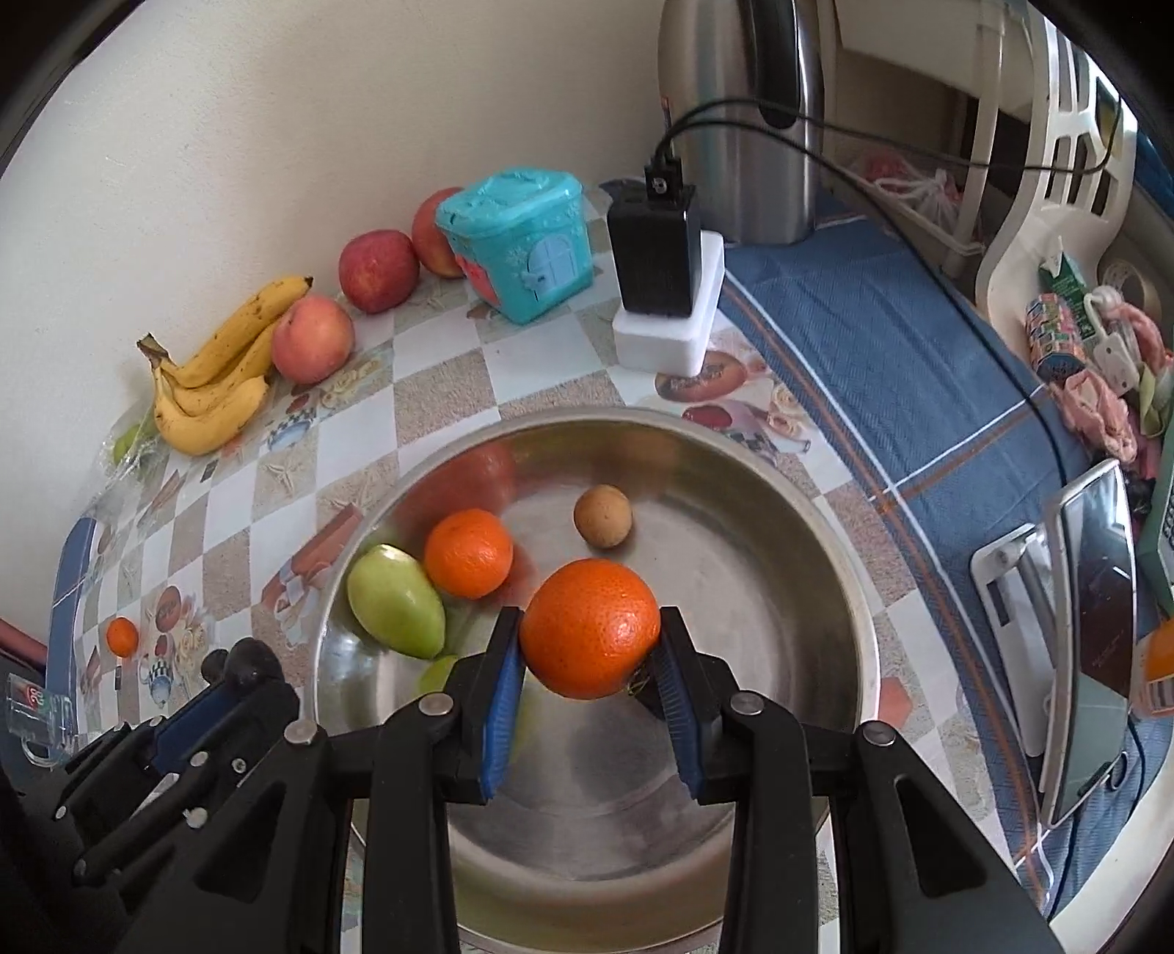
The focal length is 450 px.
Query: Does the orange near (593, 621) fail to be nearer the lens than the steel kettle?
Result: No
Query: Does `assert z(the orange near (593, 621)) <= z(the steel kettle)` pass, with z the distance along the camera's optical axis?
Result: Yes
